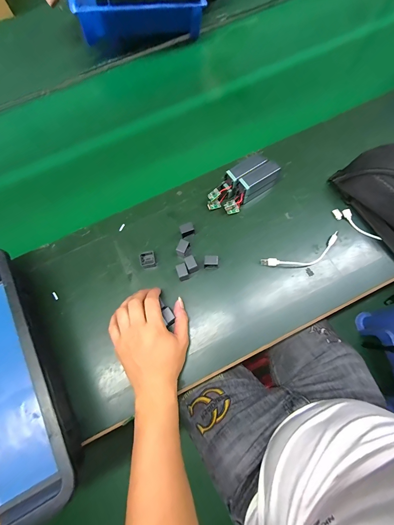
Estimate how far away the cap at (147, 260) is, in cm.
45.2
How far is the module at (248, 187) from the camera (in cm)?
46.5
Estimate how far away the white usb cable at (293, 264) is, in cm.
44.1
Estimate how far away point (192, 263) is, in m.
0.43
